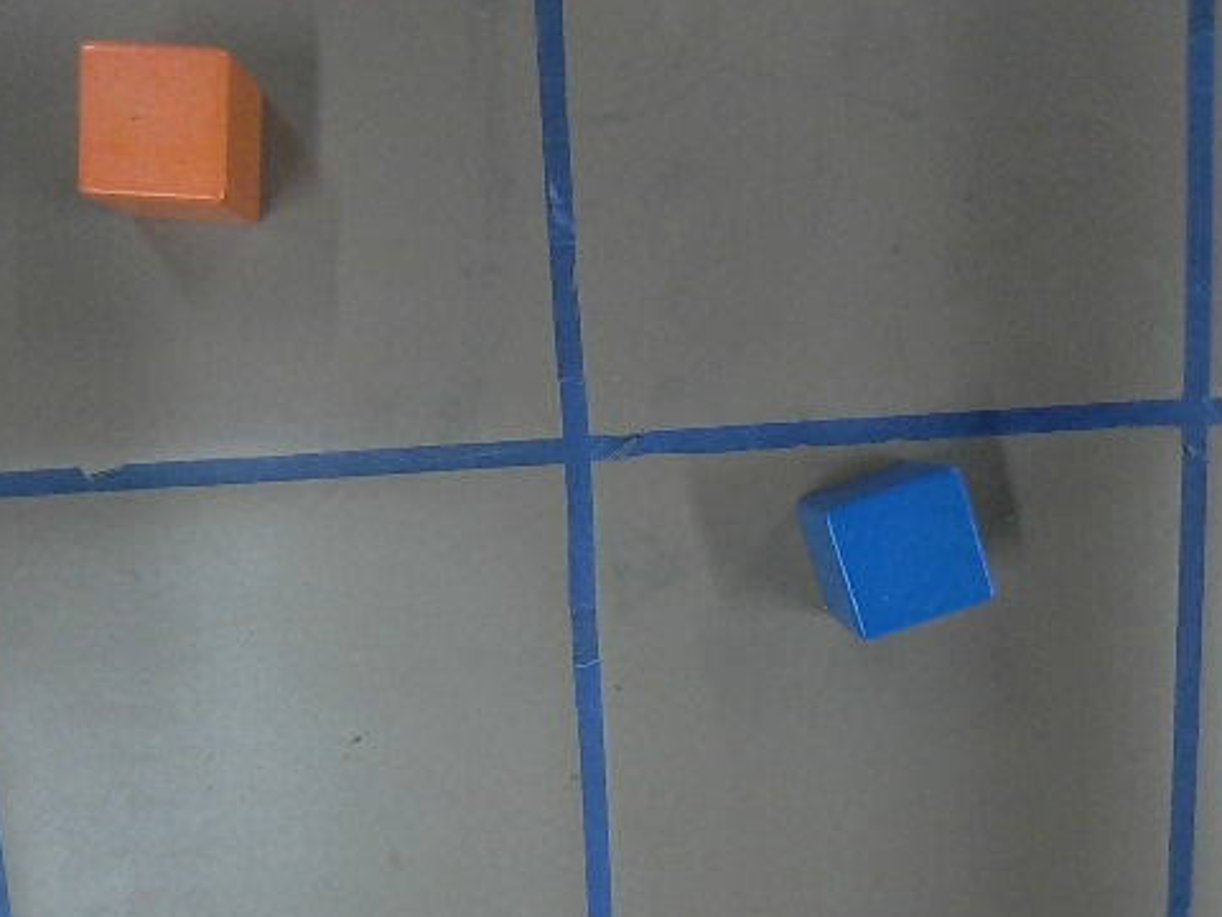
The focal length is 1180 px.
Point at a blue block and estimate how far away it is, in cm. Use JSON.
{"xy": [894, 543], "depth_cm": 41.0}
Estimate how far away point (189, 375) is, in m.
0.449
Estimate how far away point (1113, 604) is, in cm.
46.5
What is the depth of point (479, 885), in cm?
48.3
